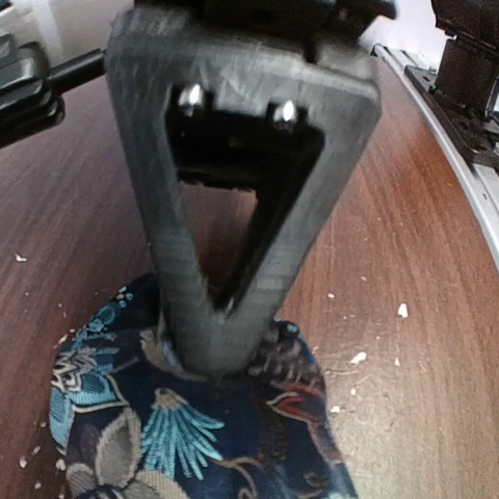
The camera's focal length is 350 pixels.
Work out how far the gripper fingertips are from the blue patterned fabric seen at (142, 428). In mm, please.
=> Approx. 31 millimeters
